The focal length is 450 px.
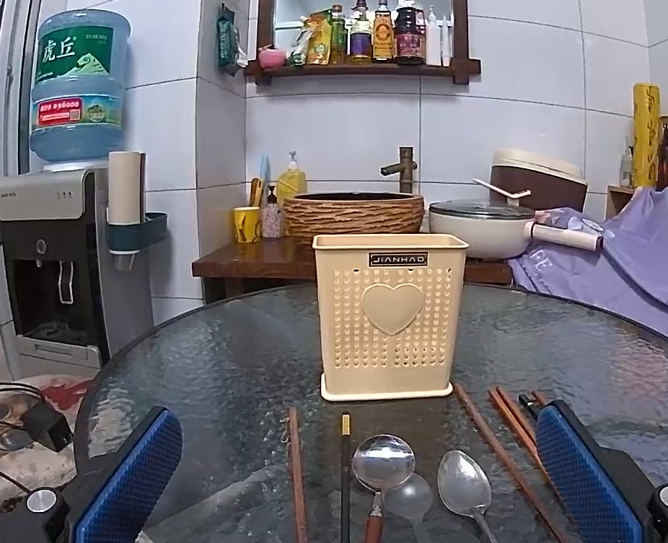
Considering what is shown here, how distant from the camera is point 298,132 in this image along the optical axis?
1.456 m

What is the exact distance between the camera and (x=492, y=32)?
1.297 meters

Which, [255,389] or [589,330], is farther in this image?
[589,330]

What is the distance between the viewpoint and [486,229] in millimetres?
1006

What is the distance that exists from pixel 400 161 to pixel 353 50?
404 mm

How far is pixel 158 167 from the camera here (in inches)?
44.15

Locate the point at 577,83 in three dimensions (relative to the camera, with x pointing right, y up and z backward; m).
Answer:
(0.850, 0.673, -1.293)

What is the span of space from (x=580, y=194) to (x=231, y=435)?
3.967 ft

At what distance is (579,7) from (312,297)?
1.433m

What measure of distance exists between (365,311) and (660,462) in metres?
0.308

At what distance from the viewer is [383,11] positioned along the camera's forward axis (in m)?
1.266

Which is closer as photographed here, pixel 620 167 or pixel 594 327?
pixel 594 327

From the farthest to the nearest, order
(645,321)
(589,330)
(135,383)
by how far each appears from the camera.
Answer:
(645,321)
(589,330)
(135,383)

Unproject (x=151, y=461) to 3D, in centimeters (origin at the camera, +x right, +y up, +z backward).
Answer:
(-4.5, -4.6, -9.4)

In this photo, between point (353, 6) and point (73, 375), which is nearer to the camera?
point (73, 375)

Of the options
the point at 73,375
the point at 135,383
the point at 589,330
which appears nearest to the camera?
the point at 135,383

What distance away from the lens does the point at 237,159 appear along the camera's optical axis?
141.6 cm

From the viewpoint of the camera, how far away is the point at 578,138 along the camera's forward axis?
1.339m

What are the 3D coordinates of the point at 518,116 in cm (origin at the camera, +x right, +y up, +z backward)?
(62.2, 53.3, -135.4)

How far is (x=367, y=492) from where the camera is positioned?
11.69 inches

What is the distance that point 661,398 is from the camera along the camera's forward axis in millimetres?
376

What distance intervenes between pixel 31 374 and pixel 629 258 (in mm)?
1567

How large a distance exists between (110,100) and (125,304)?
0.522m
